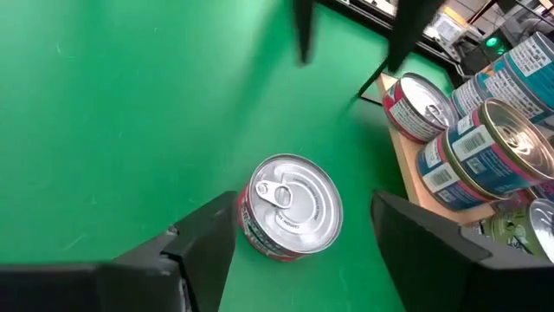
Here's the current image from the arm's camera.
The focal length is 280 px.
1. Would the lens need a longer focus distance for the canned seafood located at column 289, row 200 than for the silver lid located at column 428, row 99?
no
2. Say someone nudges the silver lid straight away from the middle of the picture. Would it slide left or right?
right
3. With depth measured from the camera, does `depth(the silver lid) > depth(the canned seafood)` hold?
yes
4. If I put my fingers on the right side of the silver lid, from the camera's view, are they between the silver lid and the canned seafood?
no
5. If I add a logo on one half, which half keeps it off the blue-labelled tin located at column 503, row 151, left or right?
left
